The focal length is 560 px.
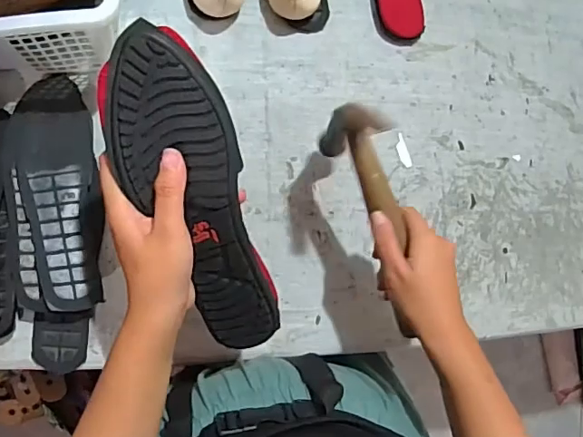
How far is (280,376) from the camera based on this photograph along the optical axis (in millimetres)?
438

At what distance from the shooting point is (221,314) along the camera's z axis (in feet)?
1.337

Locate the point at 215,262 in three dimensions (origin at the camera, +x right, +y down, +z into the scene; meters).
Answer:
(-0.053, 0.031, 0.391)

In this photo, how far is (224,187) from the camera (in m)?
0.372

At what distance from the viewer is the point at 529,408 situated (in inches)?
54.29

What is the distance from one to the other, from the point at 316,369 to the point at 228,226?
0.150m

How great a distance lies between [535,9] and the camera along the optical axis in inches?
27.09

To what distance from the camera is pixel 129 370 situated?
0.355m

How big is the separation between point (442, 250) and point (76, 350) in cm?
35.8

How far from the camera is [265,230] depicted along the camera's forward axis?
1.869 ft

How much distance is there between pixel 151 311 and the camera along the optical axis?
0.360m

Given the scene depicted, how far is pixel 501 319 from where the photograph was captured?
1.922 ft

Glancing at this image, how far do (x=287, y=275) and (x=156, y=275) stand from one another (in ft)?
0.730

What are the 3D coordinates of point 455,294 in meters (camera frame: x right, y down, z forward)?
(0.136, 0.061, 0.443)

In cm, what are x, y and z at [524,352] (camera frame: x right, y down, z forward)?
(61.5, 33.8, 133.7)
